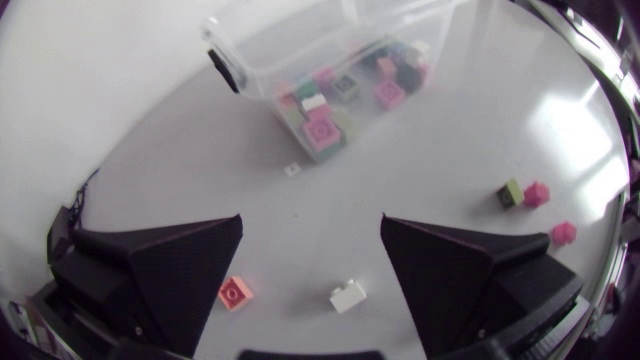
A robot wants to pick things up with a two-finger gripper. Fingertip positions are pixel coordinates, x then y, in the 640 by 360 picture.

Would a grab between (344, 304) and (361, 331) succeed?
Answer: No

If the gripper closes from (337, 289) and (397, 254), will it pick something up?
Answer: No

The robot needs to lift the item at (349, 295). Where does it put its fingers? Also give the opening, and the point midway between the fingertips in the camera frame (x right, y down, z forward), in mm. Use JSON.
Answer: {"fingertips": [[337, 277], [358, 310]], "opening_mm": 45, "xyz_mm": [40, 138, 208]}

